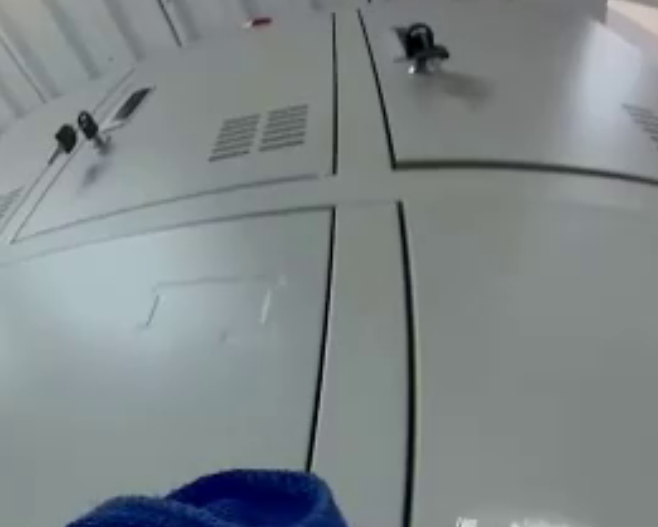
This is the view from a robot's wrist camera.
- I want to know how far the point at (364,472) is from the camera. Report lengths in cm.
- 10.8 cm
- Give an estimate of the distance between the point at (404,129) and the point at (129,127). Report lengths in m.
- 0.266 m
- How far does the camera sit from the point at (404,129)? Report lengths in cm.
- 25.4 cm
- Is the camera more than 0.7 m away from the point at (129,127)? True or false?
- false
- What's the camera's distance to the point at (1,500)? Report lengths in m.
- 0.100 m
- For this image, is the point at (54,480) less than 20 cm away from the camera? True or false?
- true
